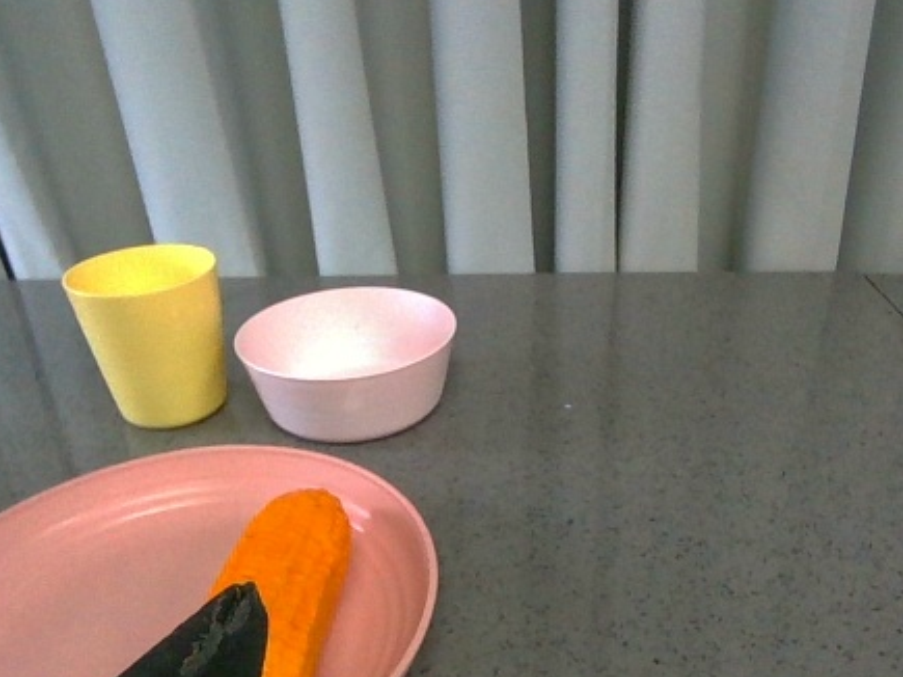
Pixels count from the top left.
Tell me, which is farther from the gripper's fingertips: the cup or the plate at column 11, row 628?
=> cup
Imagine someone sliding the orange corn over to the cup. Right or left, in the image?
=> left
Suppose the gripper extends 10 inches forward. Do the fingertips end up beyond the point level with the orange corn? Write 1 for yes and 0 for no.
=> 1
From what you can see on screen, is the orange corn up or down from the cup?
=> down
